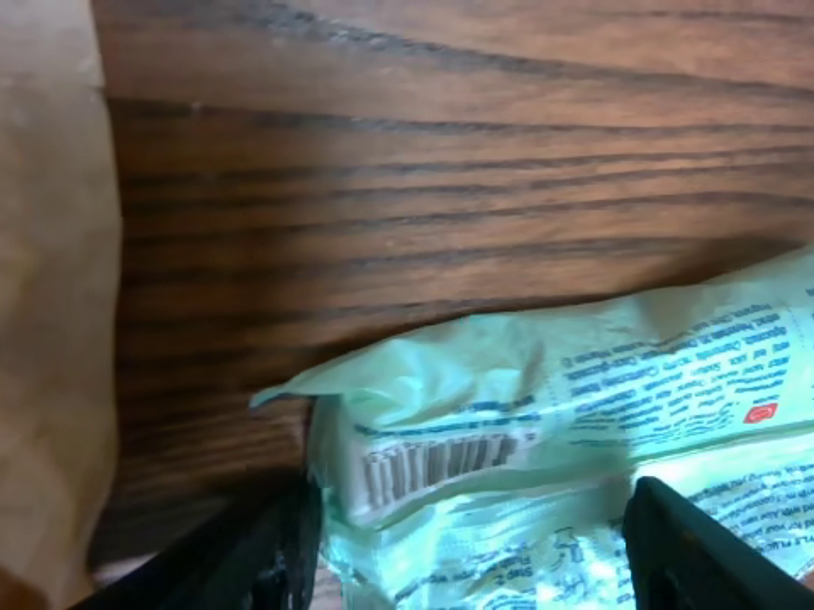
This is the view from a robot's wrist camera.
Prompt: up or down, gripper frame, gripper line to the teal packet seen at (724, 387), how far
Response: up 19 mm

Prompt: which direction should the robot hand go, and how much, to face the brown paper bag seen at (19, 212) straight on
Response: left 56 mm / up 52 mm

Prompt: Compute the distance along the gripper's forward axis from the finger tips to the teal packet seen at (724, 387).
Response: 7 mm

